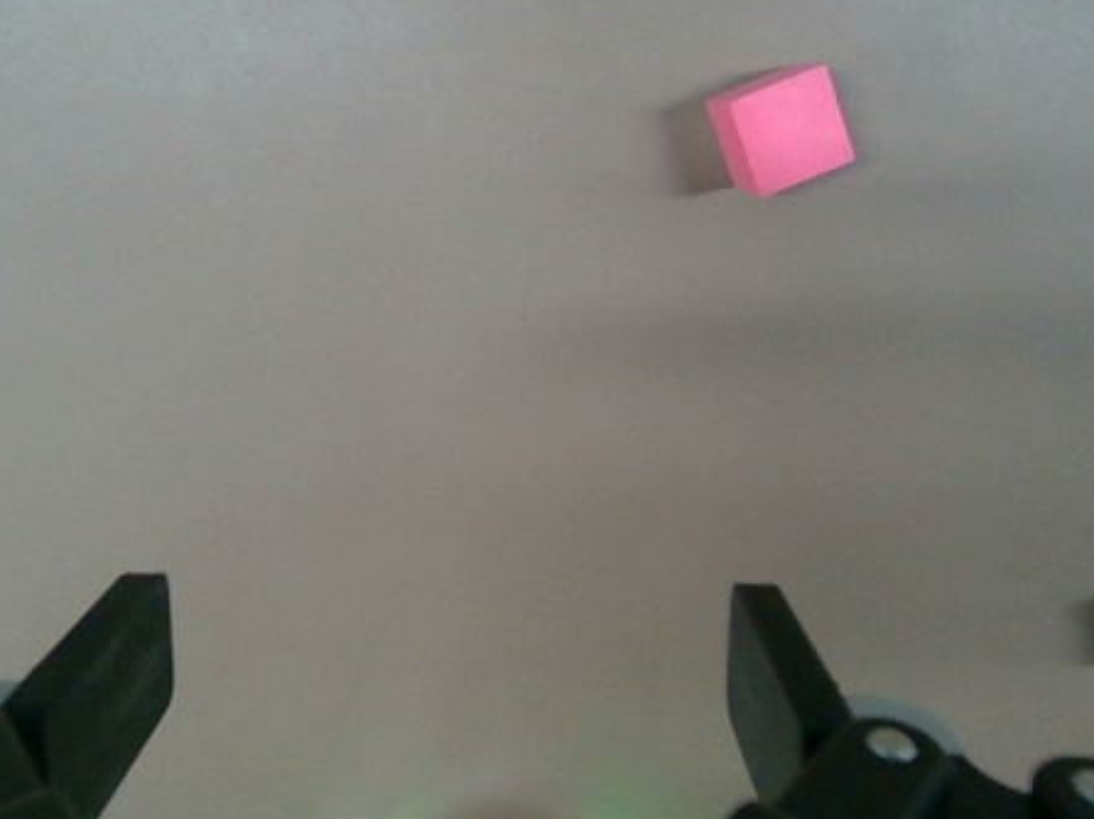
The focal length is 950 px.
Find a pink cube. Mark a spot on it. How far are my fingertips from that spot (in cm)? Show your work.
Where the fingertips would meet: at (450, 637), depth: about 16.4 cm
Pink cube: at (783, 133), depth: about 54.7 cm
Forward = object depth - fingertip depth = 54.7 - 16.4 = 38.3 cm
Right of the fingertips: about 16.8 cm
Down from the fingertips: about -14.5 cm
Total distance = sqrt(forward^2 + right^2 + down^2) = sqrt(38.3^2 + 16.8^2 + (-14.5)^2) = 44.3 cm
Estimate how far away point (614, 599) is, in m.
0.670
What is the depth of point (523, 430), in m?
0.644
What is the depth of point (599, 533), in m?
0.660
